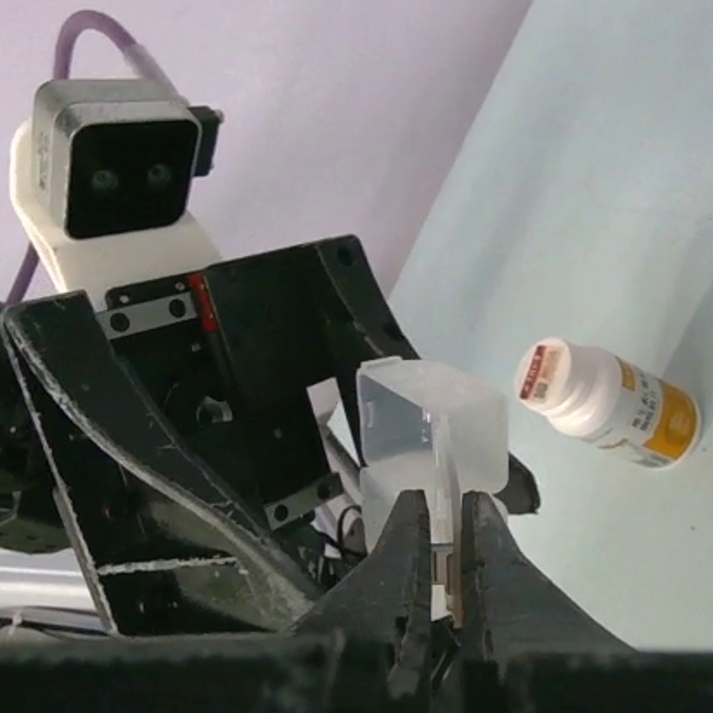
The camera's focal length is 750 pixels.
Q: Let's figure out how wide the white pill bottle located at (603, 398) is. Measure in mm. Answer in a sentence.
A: The width of the white pill bottle located at (603, 398) is 47 millimetres.
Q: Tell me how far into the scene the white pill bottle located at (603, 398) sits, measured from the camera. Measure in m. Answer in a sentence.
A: The depth of the white pill bottle located at (603, 398) is 0.380 metres.
